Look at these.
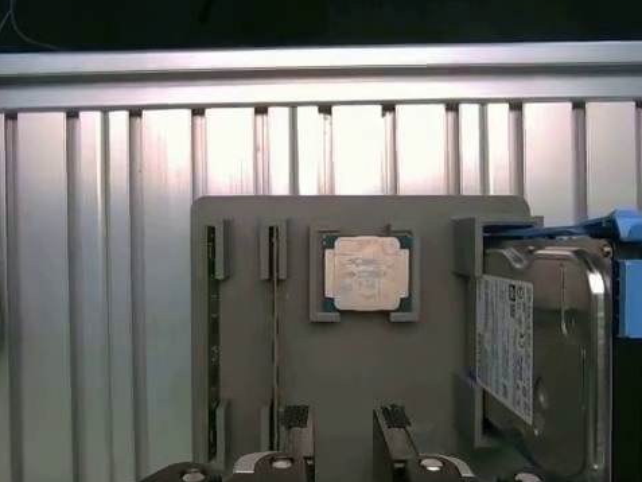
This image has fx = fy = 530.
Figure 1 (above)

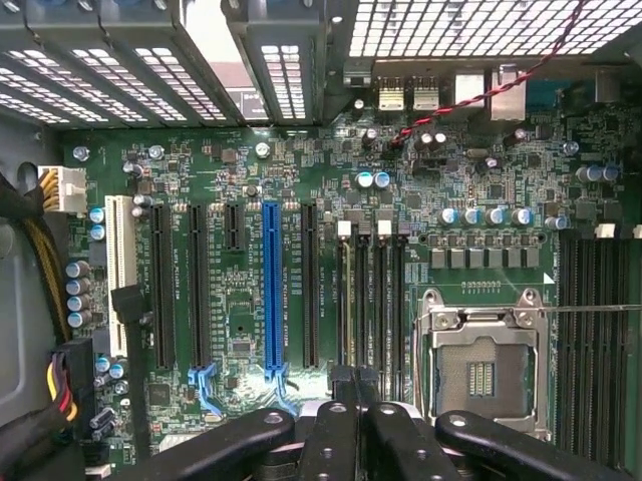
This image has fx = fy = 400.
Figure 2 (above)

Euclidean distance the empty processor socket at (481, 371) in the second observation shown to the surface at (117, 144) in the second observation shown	9.5 in.
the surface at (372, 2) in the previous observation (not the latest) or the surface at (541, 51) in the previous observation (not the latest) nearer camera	The surface at (541, 51) in the previous observation (not the latest).
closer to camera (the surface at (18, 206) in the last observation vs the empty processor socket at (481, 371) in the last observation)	The surface at (18, 206) in the last observation.
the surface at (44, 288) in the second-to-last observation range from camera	12.7 in.
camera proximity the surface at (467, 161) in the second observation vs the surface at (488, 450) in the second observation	The surface at (488, 450) in the second observation.
